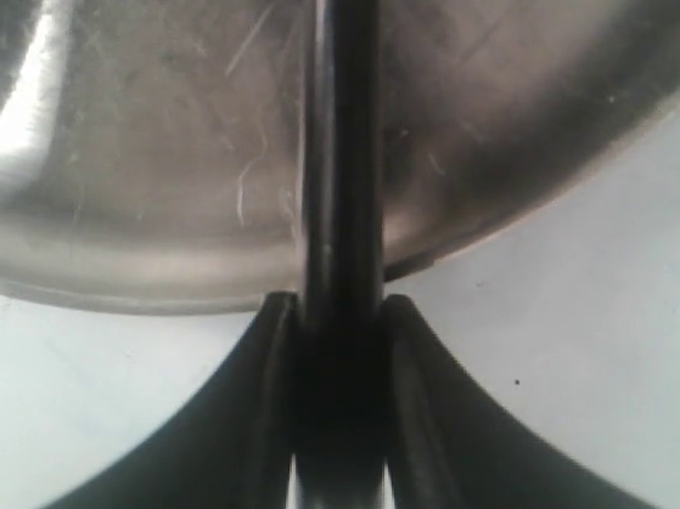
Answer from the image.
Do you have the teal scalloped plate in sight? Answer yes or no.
no

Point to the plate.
(129, 252)

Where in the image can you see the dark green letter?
not found

